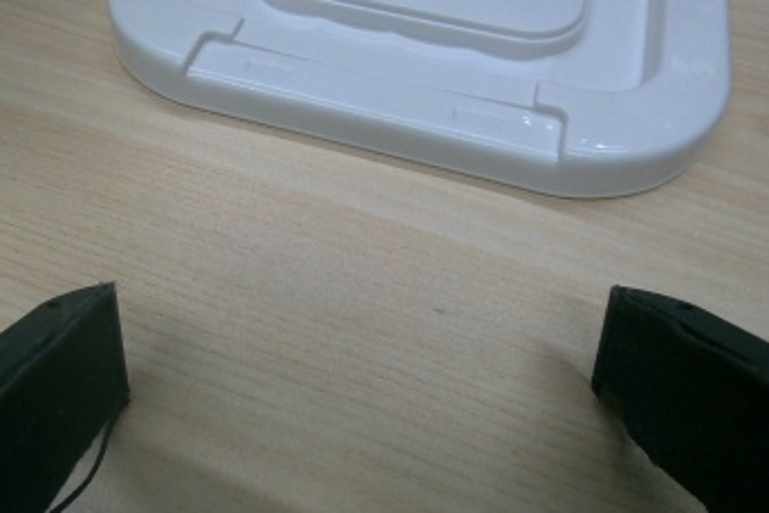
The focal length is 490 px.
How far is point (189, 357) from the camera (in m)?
0.099
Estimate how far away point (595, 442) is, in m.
0.091
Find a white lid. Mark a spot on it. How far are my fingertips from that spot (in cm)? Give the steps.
Where the fingertips would meet: pixel (353, 296), depth ≈ 11.2 cm
White lid: pixel (626, 124), depth ≈ 11.2 cm
Forward = object depth - fingertip depth = 11.2 - 11.2 = 0.0 cm
Right of the fingertips ≈ 6.4 cm
Down from the fingertips ≈ -4.0 cm
Distance = √(forward² + right² + down²) = √(0.0² + 6.4² + (-4.0)²) = 7.5 cm
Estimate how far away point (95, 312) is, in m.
0.070
